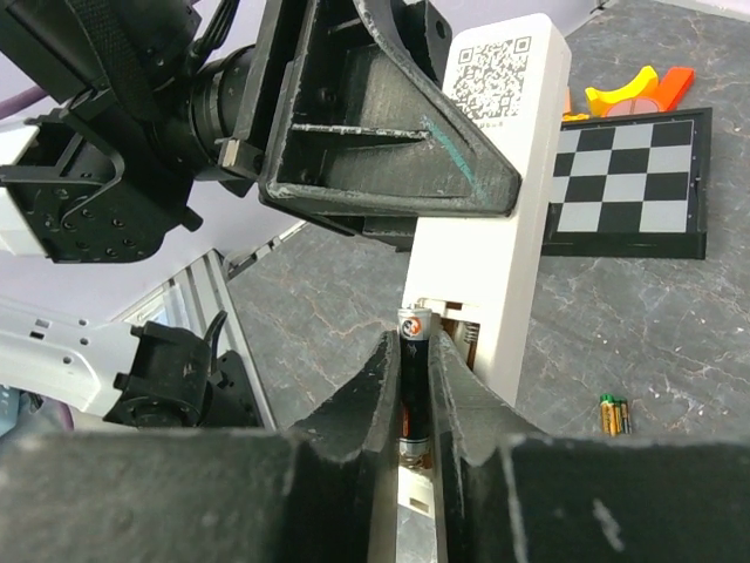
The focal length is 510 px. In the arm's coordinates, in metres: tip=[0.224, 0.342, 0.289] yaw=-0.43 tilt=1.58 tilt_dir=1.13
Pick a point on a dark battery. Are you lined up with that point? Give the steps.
Dark battery: at (415, 317)
Going straight down, the gripper lands at: (416, 340)
Error right in the picture ≈ 0.002 m
Error up in the picture ≈ 0.002 m
Picture right, in the arm's axes = (cos(yaw), sin(yaw)) = (cos(-0.43), sin(-0.43)) = (0.909, -0.417)
Picture up, in the arm's axes = (-sin(yaw), cos(yaw)) = (0.417, 0.909)
Move = error right * picture right + error up * picture up = 0.002 * (0.909, -0.417) + 0.002 * (0.417, 0.909) = (0.003, 0.001) m
Target = tip + move = (0.224, 0.342) + (0.003, 0.001) = (0.227, 0.343) m
Length of the move = sqrt(0.003^2 + 0.001^2) = 0.003 m
Lined up (within 0.02 m)? 0.003 < 0.02, so yes
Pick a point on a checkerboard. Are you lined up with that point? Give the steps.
Checkerboard: at (633, 158)
Going straight down, the gripper lands at: (416, 340)
Error right in the picture ≈ 0.130 m
Error up in the picture ≈ 0.318 m
Picture right, in the arm's axes = (cos(yaw), sin(yaw)) = (cos(-0.43), sin(-0.43)) = (0.909, -0.417)
Picture up, in the arm's axes = (-sin(yaw), cos(yaw)) = (0.417, 0.909)
Move = error right * picture right + error up * picture up = 0.130 * (0.909, -0.417) + 0.318 * (0.417, 0.909) = (0.251, 0.235) m
Target = tip + move = (0.224, 0.342) + (0.251, 0.235) = (0.475, 0.577) m
Length of the move = sqrt(0.251^2 + 0.235^2) = 0.344 m
Lined up (within 0.02 m)? 0.344 >= 0.02, so no
